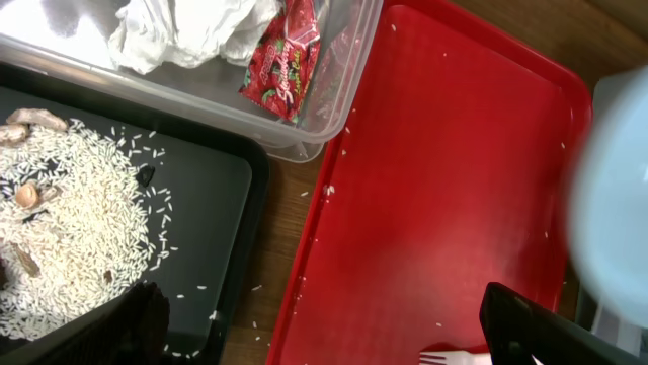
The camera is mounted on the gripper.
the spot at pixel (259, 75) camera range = 25.7 cm
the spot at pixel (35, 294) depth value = 22.7 cm
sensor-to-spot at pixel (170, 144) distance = 25.8 cm
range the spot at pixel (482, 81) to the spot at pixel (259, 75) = 24.2 cm
